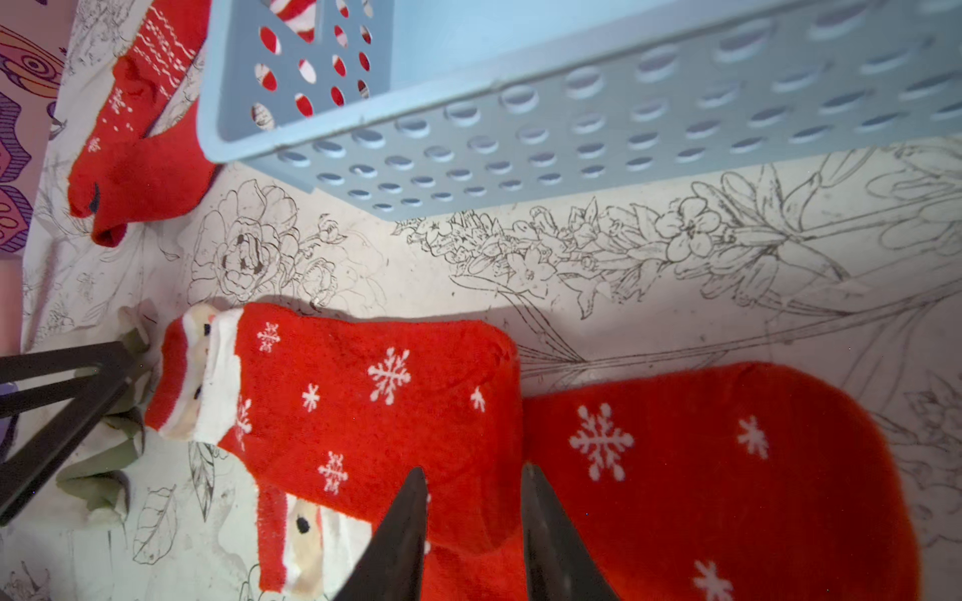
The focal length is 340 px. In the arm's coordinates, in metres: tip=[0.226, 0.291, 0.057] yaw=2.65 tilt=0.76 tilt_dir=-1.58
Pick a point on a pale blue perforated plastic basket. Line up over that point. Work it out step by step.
Pale blue perforated plastic basket: at (529, 98)
Where the gripper would land: (512, 457)
Error right in the image: about 0.023 m
Error up in the image: about 0.092 m
Image right, in the arm's axes = (cos(yaw), sin(yaw)) = (cos(2.65), sin(2.65)) = (-0.882, 0.472)
Image up, in the arm's axes = (-sin(yaw), cos(yaw)) = (-0.472, -0.882)
Move = error right * image right + error up * image up = 0.023 * (-0.882, 0.472) + 0.092 * (-0.472, -0.882) = (-0.064, -0.070) m
Goal = tip + move = (0.226, 0.291) + (-0.064, -0.070) = (0.162, 0.221) m
Distance to move = sqrt((-0.064)^2 + (-0.070)^2) = 0.095 m
Lined up before moving (within 0.02 m)? 0.095 >= 0.02, so no
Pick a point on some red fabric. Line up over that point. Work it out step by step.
Red fabric: at (152, 67)
Where the gripper would land: (512, 457)
Error right in the image: about -0.318 m
Error up in the image: about 0.263 m
Image right, in the arm's axes = (cos(yaw), sin(yaw)) = (cos(2.65), sin(2.65)) = (-0.882, 0.472)
Image up, in the arm's axes = (-sin(yaw), cos(yaw)) = (-0.472, -0.882)
Move = error right * image right + error up * image up = -0.318 * (-0.882, 0.472) + 0.263 * (-0.472, -0.882) = (0.156, -0.382) m
Goal = tip + move = (0.226, 0.291) + (0.156, -0.382) = (0.382, -0.091) m
Distance to move = sqrt(0.156^2 + (-0.382)^2) = 0.413 m
Lined up before moving (within 0.02 m)? 0.413 >= 0.02, so no
